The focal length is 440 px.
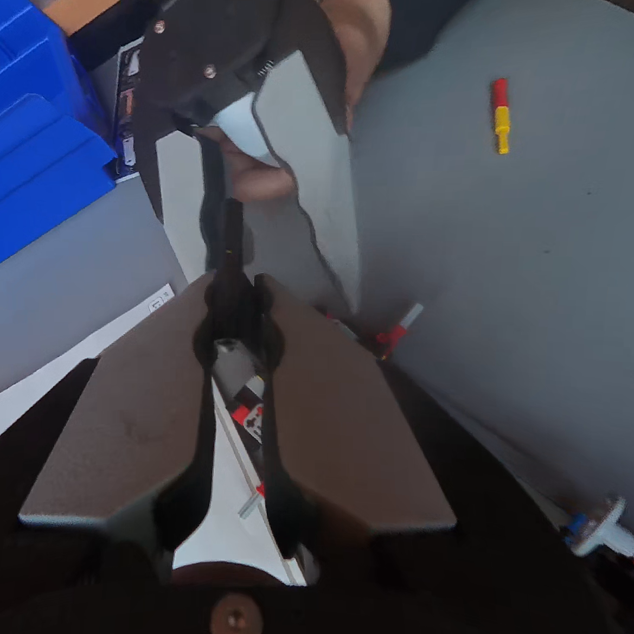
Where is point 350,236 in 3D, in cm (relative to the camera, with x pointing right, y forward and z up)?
(1.1, 17.6, 3.1)

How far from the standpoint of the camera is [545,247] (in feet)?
0.809

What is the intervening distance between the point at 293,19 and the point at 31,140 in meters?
0.217

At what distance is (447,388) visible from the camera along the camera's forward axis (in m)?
0.225

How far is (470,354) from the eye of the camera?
23.0 cm

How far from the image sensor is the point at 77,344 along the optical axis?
286 mm

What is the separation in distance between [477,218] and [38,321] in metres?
0.308

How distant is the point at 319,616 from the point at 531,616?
27 mm

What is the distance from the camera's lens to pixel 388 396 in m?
0.089

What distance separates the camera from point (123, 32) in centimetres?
43.8

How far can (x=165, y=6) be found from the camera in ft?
0.596

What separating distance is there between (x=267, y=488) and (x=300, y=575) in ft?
0.476

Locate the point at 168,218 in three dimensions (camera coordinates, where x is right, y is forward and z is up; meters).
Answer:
(-0.069, 0.193, 0.045)

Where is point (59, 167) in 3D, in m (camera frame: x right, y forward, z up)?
(-0.196, 0.303, 0.114)

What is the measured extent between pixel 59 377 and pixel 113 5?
15.05 inches

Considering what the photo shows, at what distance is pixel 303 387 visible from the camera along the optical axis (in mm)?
88

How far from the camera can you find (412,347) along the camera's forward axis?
0.778ft

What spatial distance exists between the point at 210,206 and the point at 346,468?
15.0 cm
